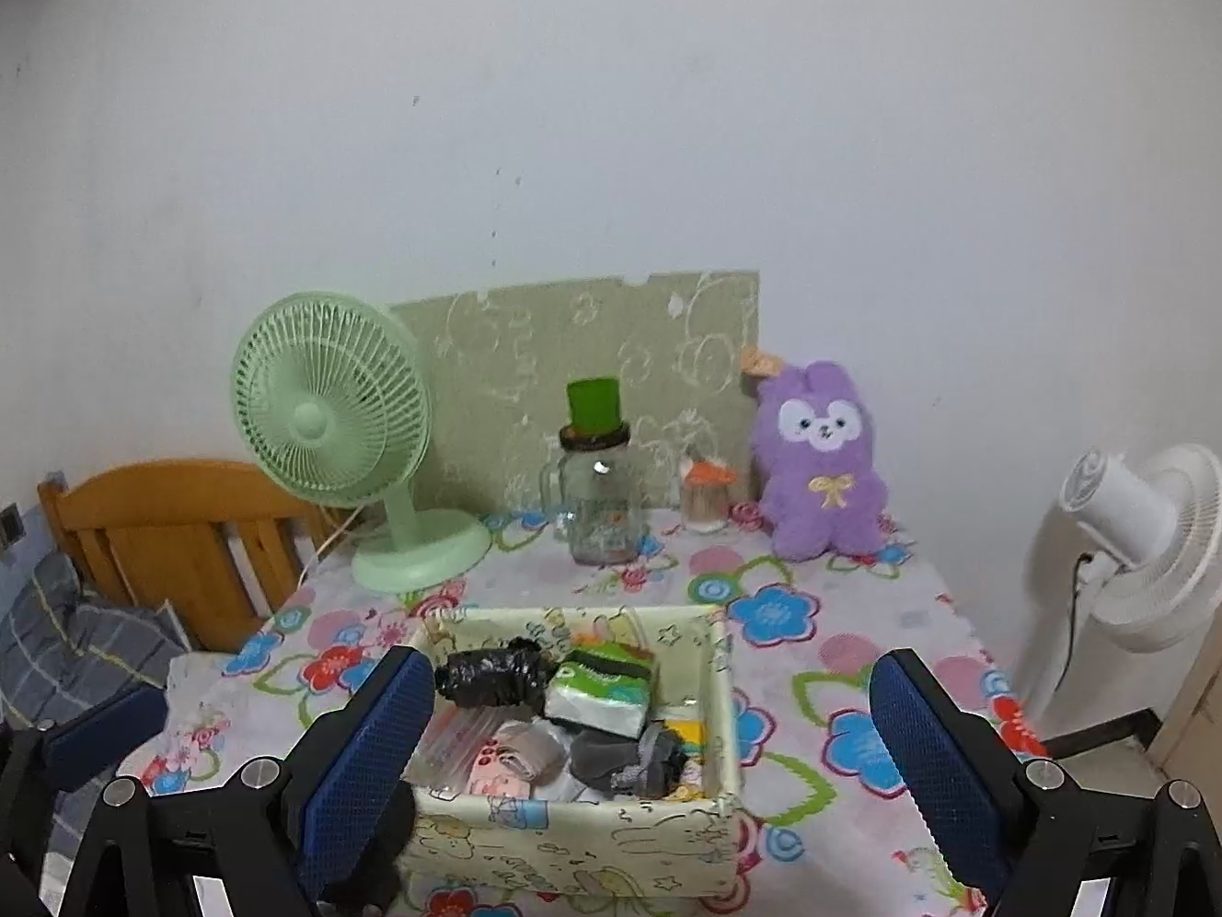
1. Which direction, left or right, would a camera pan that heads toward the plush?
Right.
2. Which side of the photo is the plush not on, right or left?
Left.
